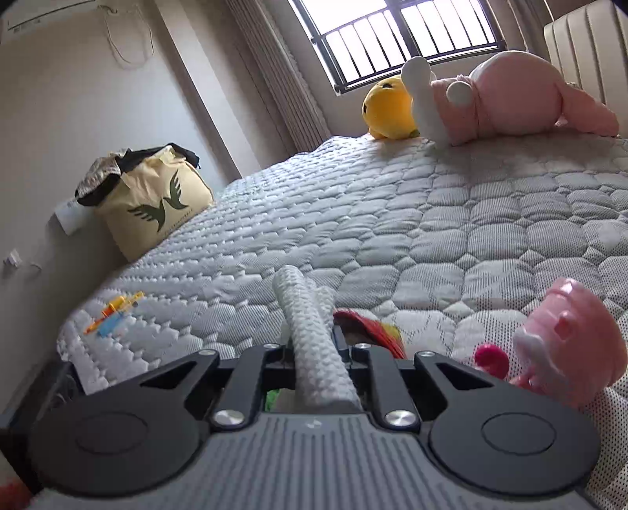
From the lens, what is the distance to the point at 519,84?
40.4 centimetres

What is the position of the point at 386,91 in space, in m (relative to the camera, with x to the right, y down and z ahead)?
(0.219, -0.538, 0.764)

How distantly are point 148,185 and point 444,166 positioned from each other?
111.7 cm

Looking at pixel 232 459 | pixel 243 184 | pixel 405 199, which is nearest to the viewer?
pixel 232 459

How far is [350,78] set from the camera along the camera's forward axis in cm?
186.4

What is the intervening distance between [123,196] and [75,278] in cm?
52.8

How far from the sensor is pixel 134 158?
3.435 feet

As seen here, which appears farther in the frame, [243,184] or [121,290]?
[243,184]

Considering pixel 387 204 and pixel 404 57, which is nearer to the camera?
pixel 387 204

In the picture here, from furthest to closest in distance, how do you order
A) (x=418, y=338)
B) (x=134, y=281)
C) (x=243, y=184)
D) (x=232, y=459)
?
(x=243, y=184) → (x=134, y=281) → (x=418, y=338) → (x=232, y=459)

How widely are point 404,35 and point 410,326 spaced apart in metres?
2.109

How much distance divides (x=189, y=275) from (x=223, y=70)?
2.026 metres

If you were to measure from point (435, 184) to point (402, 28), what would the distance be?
181.1cm

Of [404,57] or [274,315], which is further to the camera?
[404,57]

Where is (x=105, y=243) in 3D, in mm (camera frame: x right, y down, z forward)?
(-1068, -114, 1208)

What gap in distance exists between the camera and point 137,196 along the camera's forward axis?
3.376 feet

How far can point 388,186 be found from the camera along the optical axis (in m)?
0.550

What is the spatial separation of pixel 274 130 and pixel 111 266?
170.6 centimetres

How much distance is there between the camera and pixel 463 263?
0.902 ft

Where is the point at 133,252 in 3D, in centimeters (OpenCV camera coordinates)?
(-80.7, -6.3, 111.8)

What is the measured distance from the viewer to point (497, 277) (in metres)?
0.233

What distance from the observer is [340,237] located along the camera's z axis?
17.49 inches

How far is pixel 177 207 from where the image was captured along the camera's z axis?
3.887 feet
